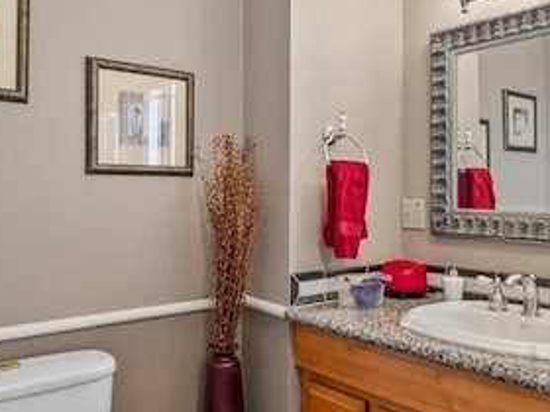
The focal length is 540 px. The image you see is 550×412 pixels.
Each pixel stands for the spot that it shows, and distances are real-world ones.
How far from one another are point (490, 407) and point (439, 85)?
3.95ft

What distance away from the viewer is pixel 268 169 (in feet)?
6.34

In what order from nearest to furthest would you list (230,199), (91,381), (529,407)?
(529,407)
(91,381)
(230,199)

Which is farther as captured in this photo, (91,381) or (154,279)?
(154,279)

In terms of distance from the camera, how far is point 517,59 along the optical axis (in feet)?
5.72

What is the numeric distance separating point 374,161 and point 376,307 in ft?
1.89

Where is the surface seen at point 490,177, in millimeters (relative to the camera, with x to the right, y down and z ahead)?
(772, -103, 1838)

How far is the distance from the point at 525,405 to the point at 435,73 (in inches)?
49.9

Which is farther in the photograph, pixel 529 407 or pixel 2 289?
pixel 2 289

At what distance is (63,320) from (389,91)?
56.0 inches

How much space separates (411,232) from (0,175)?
1.45 meters

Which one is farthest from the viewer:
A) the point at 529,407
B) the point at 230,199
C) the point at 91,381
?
the point at 230,199

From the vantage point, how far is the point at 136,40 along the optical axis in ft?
6.08

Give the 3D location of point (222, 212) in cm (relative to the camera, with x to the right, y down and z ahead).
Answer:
(-17, 2, 190)

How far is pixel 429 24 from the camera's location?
6.67 feet

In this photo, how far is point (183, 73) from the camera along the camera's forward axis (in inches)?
76.5

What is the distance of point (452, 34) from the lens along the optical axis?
1.92 meters

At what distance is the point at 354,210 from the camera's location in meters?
1.86

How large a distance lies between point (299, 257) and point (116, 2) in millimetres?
1041

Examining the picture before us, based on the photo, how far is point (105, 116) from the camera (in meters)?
1.80

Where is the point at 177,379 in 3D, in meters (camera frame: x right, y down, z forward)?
(-0.33, 0.61, 1.95)

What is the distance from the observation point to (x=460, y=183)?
1938mm
